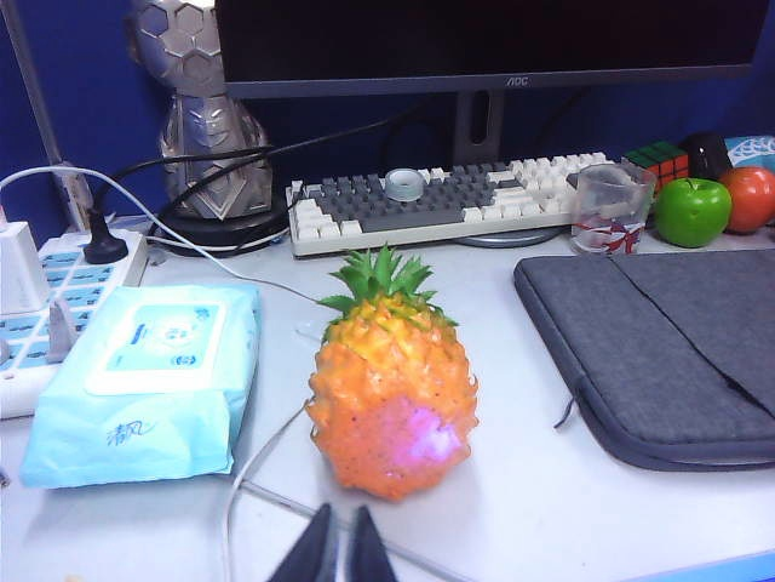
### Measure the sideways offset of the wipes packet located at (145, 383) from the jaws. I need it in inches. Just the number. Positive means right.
-5.9

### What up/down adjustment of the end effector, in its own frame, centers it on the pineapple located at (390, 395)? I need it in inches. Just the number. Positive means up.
-4.2

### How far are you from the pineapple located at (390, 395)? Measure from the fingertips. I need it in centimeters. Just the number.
19.2

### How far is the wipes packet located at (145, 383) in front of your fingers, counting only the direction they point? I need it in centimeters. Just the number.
20.8

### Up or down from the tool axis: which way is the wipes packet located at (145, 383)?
down

